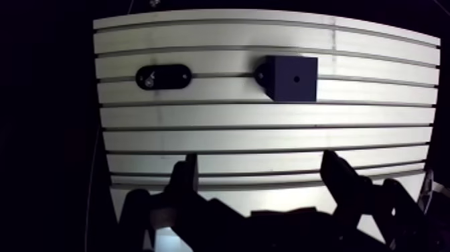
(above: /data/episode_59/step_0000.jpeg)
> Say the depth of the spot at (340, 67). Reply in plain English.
Somewhere near 45.8 centimetres.
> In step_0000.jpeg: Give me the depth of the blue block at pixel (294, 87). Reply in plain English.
The camera is 40.1 centimetres from the blue block at pixel (294, 87).
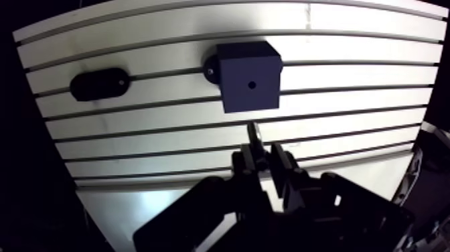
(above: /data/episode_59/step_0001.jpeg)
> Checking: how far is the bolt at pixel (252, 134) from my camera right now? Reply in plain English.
Close to 19.8 centimetres.
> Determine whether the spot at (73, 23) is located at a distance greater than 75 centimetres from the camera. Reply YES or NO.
NO
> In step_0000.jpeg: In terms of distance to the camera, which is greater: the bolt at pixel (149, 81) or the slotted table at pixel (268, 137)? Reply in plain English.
the slotted table
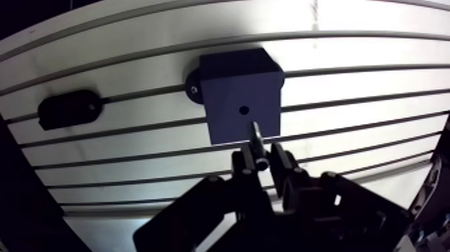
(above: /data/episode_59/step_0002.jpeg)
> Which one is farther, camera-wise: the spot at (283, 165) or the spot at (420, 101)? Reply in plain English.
It's the spot at (420, 101).
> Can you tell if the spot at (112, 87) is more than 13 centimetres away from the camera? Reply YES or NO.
YES
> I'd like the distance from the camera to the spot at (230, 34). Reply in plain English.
Depth: 27.1 centimetres.
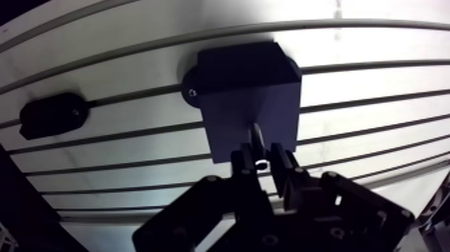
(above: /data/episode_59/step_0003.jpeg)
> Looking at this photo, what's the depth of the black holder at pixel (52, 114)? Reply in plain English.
About 25.1 centimetres from the camera.
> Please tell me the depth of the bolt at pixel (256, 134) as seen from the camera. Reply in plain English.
18.6 centimetres, roughly.
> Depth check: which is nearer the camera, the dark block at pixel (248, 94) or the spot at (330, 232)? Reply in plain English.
The spot at (330, 232) sits closer.
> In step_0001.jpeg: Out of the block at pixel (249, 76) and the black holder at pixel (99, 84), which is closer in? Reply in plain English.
The block, by the look of it.
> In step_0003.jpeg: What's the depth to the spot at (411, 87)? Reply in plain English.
I'd say 26.0 centimetres.
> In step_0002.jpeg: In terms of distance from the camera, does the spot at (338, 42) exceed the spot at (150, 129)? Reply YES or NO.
NO
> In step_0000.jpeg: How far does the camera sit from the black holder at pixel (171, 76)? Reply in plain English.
It's 45.3 centimetres away.
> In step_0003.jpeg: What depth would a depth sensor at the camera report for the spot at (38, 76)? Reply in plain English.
I'd estimate 24.2 centimetres.
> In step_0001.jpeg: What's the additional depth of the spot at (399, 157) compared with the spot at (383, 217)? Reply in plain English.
Roughly 40.3 centimetres.
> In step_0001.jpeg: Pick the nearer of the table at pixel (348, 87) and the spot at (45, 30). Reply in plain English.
The spot at (45, 30), it seems.
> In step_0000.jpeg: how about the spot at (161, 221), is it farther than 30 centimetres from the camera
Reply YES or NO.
NO
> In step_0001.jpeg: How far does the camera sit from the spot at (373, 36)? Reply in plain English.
It's about 35.4 centimetres away.
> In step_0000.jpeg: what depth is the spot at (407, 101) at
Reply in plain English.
Depth: 47.4 centimetres.
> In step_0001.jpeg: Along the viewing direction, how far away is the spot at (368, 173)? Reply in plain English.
Close to 51.5 centimetres.
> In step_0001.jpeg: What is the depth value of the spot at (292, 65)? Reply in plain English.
I'd estimate 38.1 centimetres.
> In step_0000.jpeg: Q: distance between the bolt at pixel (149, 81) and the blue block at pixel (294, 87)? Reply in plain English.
approx 24.1 centimetres
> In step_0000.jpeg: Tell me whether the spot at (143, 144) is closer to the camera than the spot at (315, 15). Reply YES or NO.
NO
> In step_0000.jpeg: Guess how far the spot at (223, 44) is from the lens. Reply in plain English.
About 44.9 centimetres from the camera.
